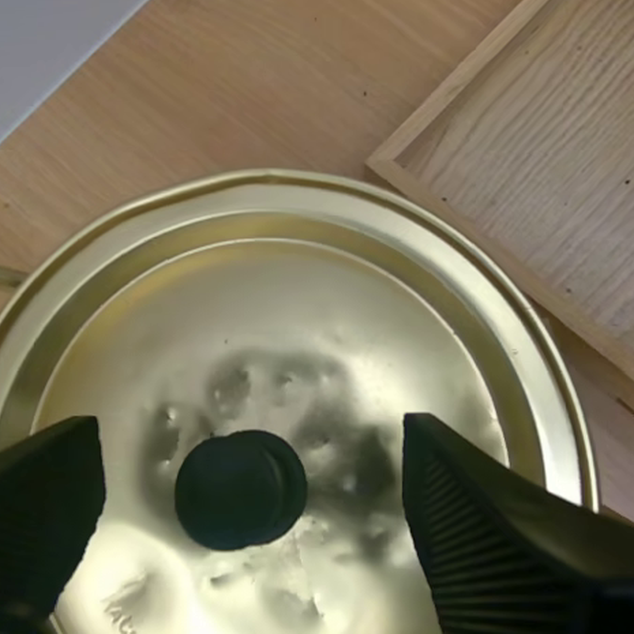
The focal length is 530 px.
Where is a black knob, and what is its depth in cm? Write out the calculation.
Pixel: (240, 490)
Endpoints: (228, 436), (251, 545)
Apparent size = sqrt((251 - 228)^2 + (545 - 436)^2) = 111 px
Actual size: about 2.3 cm
Distance from the camera = focal length * actual size / apparent size = 530 * 2.3 / 111 = 11.0 cm
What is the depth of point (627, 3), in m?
0.22
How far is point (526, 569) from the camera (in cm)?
6.1
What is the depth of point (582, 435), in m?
0.13
